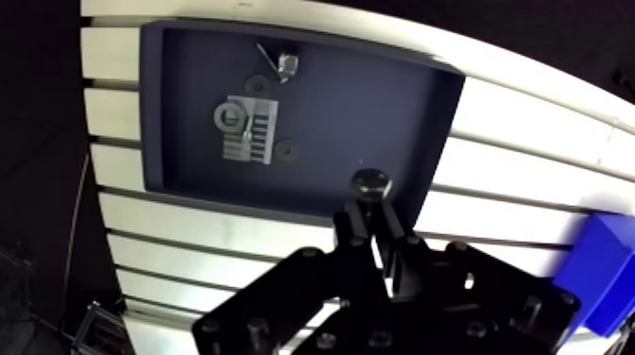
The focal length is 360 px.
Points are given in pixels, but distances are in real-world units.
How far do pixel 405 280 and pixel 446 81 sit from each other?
0.154 m

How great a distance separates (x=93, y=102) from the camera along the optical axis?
9.89 inches

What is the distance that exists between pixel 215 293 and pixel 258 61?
0.241 meters

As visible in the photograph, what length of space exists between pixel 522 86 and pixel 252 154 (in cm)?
21.8

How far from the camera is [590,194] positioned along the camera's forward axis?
0.941 feet

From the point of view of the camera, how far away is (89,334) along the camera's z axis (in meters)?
1.768

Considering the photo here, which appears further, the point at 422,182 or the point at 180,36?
the point at 422,182

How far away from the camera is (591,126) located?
0.817 feet

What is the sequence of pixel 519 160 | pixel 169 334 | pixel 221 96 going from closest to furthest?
pixel 221 96, pixel 519 160, pixel 169 334

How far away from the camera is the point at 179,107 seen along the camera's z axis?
0.248m

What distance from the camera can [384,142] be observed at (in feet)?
0.854

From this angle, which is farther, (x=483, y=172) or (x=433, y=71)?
(x=483, y=172)

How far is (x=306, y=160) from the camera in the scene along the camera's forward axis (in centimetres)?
26.9

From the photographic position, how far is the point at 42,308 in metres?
1.849

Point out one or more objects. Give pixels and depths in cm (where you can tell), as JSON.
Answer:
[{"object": "small screw", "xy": [286, 63], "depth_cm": 21.5}, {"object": "black washer", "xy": [283, 147], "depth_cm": 26.3}, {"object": "dark tray", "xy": [397, 103], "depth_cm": 24.5}, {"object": "ring washer", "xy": [228, 116]}]

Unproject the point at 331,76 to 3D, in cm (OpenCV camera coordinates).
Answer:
(1.8, -7.1, 23.6)

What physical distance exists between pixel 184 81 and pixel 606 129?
0.368m

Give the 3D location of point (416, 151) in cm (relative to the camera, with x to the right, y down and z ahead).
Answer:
(8.3, -2.2, 26.0)
